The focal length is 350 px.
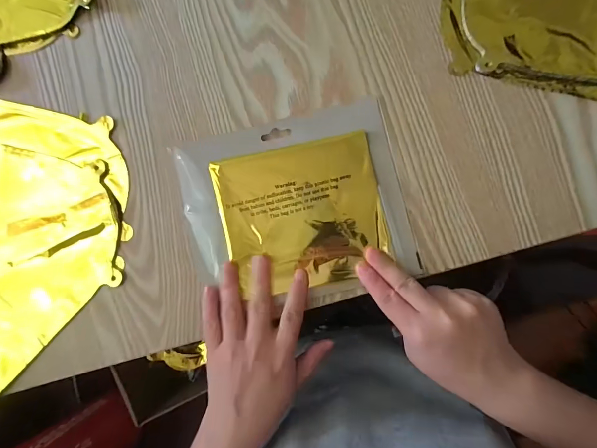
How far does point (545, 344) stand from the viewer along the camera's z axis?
0.710 metres

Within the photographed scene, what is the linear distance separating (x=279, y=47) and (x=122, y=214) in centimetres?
21.8

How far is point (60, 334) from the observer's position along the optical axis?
1.084ft

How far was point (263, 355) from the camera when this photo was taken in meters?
0.292

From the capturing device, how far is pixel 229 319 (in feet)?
0.994

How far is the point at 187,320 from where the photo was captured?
322 millimetres

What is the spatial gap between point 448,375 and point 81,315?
327mm

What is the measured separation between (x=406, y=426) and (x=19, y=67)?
1.653 feet

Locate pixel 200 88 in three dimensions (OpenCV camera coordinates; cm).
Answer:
(-9.5, -13.1, 33.9)

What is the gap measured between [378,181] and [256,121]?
0.415 feet

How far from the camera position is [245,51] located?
33.5 centimetres

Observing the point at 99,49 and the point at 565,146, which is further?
the point at 99,49

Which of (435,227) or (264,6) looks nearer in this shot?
(435,227)

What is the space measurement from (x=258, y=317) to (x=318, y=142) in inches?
6.45

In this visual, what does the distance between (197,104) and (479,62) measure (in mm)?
262

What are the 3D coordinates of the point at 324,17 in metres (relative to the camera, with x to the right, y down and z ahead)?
(0.025, -0.196, 0.331)

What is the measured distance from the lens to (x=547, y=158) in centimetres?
30.4

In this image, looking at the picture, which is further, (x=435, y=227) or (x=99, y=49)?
(x=99, y=49)

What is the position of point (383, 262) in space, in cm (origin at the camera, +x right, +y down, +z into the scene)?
(7.3, 3.3, 30.0)

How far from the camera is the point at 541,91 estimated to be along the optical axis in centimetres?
30.7

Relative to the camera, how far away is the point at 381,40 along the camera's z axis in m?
0.325
